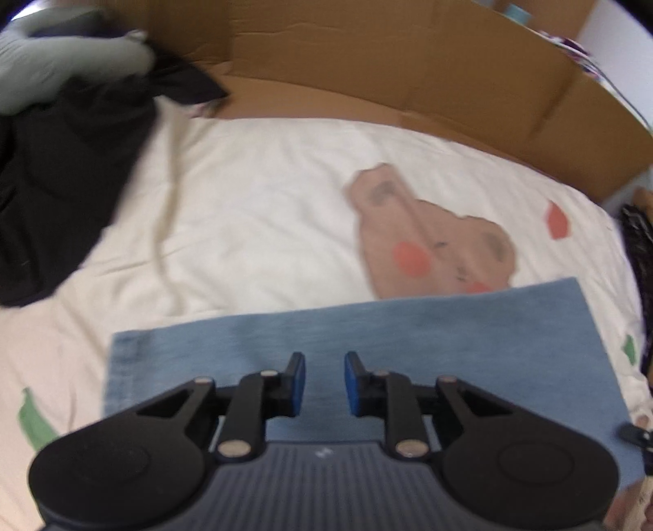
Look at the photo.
[request] Give me the range from the camera to point x=392, y=267. Measure in cm.
[reply] Its depth is about 26.4 cm.
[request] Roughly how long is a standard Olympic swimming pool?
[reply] An Olympic swimming pool is 50 metres long.
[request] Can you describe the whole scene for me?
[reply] A dark two-fingered gripper reaches in from the bottom edge, over a blue cloth lying on a cream sheet printed with a cartoon bear. Black fabric and a grey item sit at the upper left. Brown cardboard stands along the back.
[request] Distance to point x=415, y=101 exceeds distance to the cream bed sheet at x=253, y=213 by how much? Measure in cm.
[reply] 11.8 cm more distance.
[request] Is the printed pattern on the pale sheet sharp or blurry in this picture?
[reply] Blurry
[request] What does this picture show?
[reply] It shows a black robotic gripper above a blue piece of fabric spread on a cream sheet with a bear print, with cardboard behind it.
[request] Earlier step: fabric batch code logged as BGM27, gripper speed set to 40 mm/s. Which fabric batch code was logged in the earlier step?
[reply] Batch code BGM27
[request] What's the depth of point x=423, y=230 in this frame? Measure in cm.
[reply] Estimated at 27.9 cm.
